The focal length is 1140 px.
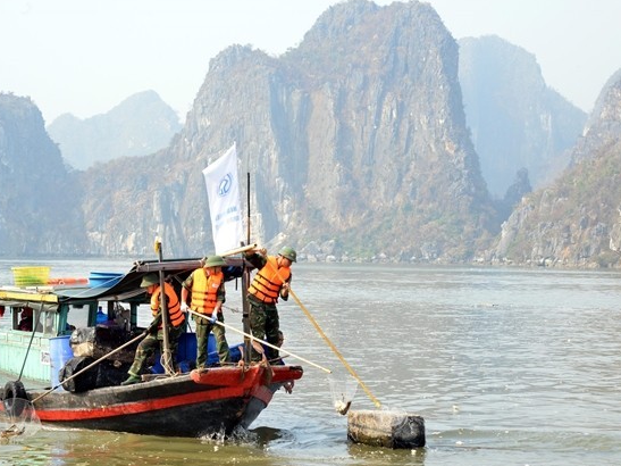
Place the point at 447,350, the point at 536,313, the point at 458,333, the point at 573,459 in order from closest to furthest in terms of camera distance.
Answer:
1. the point at 573,459
2. the point at 447,350
3. the point at 458,333
4. the point at 536,313

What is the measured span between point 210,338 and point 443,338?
59.5ft

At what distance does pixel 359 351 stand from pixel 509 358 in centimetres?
435

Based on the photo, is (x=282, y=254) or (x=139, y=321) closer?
(x=282, y=254)

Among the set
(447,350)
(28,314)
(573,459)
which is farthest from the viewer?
(447,350)

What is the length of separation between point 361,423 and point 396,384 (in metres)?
7.75

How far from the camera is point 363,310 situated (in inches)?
2087

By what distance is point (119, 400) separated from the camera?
18.0 m

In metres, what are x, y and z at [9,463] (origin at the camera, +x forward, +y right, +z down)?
(17.20, -4.54, 3.47)

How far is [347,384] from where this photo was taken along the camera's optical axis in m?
18.7

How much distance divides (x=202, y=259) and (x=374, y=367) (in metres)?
11.8

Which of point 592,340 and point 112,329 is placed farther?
point 592,340

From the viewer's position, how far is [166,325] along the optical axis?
58.3 feet

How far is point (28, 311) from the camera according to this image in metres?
21.8

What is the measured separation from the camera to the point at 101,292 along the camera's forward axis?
19.1 metres

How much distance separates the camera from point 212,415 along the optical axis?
17.9 metres

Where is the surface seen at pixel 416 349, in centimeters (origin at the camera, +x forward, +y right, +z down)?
(3422, 317, 350)

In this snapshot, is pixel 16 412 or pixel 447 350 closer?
pixel 16 412

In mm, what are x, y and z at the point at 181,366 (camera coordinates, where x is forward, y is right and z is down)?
(19262, -2189, 2256)

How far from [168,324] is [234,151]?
296 cm

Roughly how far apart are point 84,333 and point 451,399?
8.54 meters

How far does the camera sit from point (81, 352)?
61.5ft

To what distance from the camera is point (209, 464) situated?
55.6 feet
